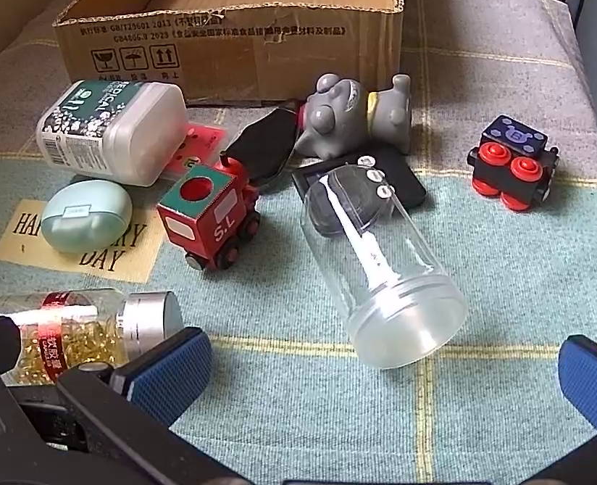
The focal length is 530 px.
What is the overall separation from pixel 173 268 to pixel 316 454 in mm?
131

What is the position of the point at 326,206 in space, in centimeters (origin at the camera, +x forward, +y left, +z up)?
(26.0, -1.3, 1.7)

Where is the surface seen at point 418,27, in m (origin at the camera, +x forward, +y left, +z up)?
(0.456, -0.105, 0.196)

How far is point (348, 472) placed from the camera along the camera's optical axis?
0.21 m

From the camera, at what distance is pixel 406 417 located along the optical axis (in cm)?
23.0

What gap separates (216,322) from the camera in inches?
10.70

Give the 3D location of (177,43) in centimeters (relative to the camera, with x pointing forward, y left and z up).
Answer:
(34.7, 8.7, 13.4)

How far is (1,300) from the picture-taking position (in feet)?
0.77

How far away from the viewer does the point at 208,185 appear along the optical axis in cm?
27.2

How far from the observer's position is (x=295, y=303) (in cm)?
27.6

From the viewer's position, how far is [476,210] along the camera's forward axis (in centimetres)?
30.8

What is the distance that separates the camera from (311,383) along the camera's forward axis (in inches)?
9.68

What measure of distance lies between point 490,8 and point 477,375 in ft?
1.31

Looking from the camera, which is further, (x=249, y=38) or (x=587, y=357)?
(x=249, y=38)

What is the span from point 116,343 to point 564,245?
245mm

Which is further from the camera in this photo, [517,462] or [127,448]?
[517,462]

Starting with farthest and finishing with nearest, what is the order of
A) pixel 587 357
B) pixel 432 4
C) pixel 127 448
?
pixel 432 4, pixel 587 357, pixel 127 448

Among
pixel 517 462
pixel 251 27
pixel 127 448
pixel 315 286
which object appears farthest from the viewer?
pixel 251 27

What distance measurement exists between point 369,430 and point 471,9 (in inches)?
16.64

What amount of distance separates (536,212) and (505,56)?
0.19m

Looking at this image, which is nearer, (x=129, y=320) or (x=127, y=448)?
(x=127, y=448)

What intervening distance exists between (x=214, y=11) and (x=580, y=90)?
0.29 meters

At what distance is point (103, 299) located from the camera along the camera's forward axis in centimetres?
23.5
